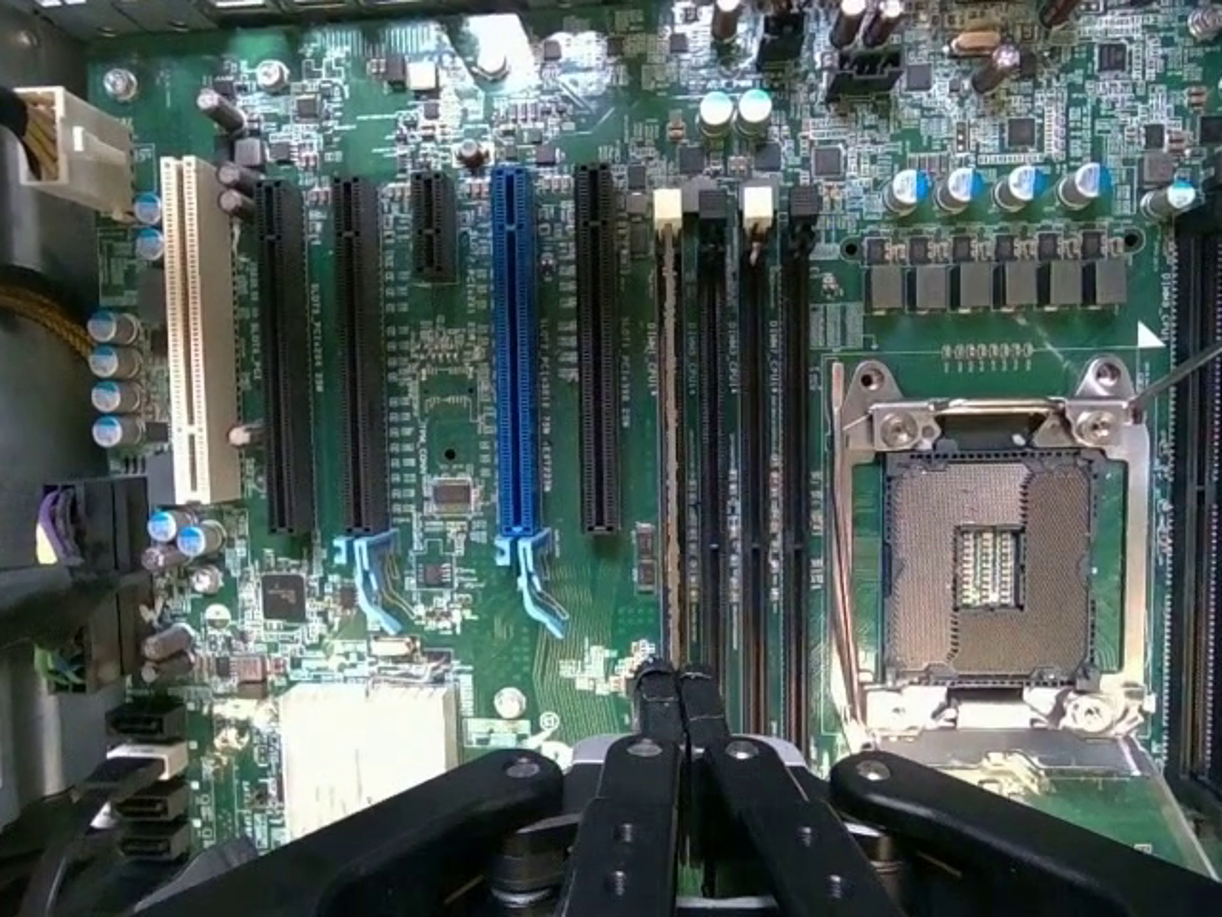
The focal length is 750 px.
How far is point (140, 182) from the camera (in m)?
0.197
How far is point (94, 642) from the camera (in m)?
0.183
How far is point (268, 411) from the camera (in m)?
0.191
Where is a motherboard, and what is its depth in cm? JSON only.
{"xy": [548, 348], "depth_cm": 19.2}
